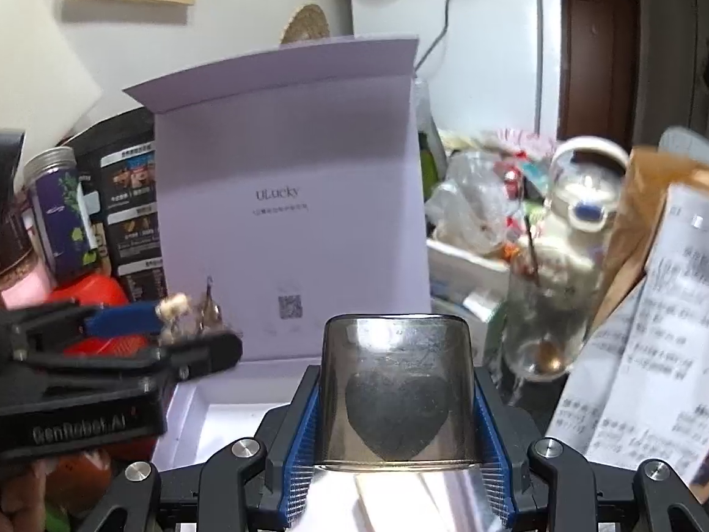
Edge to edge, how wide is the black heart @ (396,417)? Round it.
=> 1 inch.
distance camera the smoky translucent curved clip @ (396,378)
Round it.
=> 4 inches.
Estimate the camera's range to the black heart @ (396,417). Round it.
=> 4 inches.
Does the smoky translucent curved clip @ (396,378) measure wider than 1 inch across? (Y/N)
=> Y.
